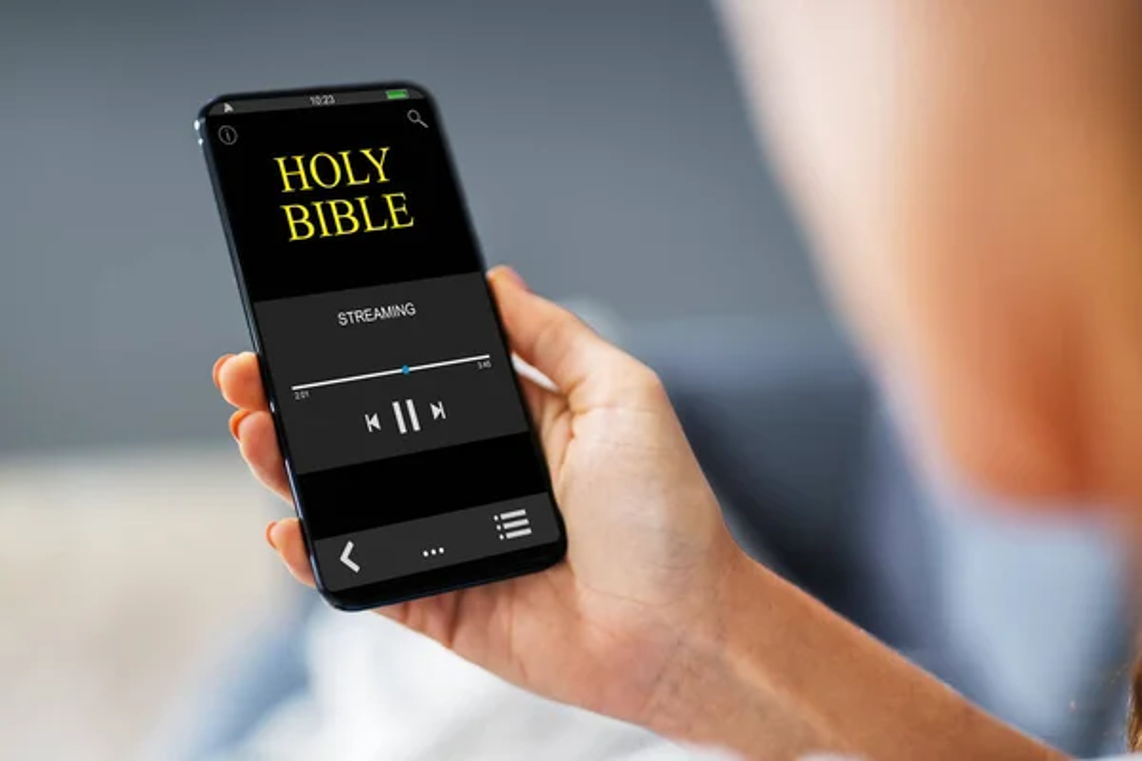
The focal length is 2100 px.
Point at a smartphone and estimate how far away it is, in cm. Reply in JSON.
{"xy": [377, 345], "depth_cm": 58.4}
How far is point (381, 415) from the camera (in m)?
0.580
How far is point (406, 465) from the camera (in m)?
0.579
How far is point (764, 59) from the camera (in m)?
0.667
